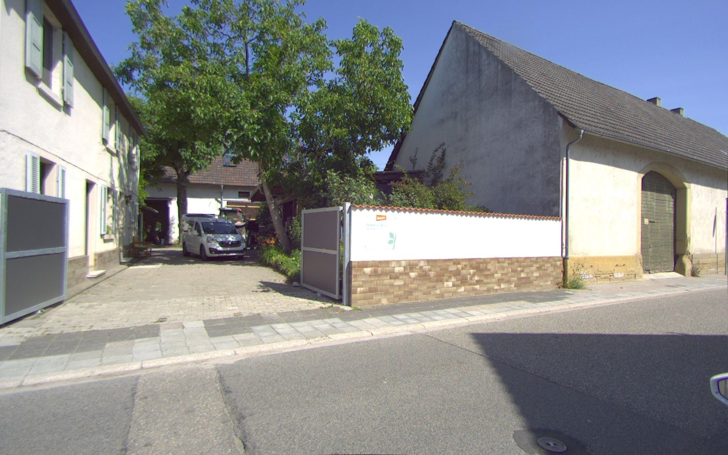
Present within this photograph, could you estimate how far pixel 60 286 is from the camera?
22.7 ft

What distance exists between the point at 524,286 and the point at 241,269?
861 centimetres

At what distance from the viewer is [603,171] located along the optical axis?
39.3 feet

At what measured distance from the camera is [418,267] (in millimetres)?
8049

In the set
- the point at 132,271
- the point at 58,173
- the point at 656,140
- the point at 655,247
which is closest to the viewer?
the point at 58,173

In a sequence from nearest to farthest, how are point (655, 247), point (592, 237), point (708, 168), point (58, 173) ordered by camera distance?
point (58, 173) → point (592, 237) → point (655, 247) → point (708, 168)

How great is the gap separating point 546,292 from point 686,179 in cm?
1094

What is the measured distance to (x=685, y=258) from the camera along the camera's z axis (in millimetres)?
15242

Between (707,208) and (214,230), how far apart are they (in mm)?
21468

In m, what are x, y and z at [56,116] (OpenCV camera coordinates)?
(-6.46, -2.28, 7.77)

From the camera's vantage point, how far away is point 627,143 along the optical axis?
1271 cm

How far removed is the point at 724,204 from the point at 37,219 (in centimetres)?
2472

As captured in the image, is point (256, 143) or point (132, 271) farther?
point (256, 143)

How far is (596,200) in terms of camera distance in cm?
1178

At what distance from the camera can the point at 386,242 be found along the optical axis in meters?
7.72

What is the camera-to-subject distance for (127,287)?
834 cm

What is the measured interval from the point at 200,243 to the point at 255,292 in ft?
28.5

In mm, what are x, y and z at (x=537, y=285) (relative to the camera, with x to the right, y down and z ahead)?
(4629, 1442, 10102)

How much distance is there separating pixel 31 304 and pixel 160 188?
23.0m

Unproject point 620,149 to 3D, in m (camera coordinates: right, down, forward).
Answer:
(8.49, -2.60, 12.46)

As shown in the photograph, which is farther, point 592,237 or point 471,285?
point 592,237

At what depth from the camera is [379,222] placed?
7612 millimetres

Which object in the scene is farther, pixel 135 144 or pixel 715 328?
pixel 135 144
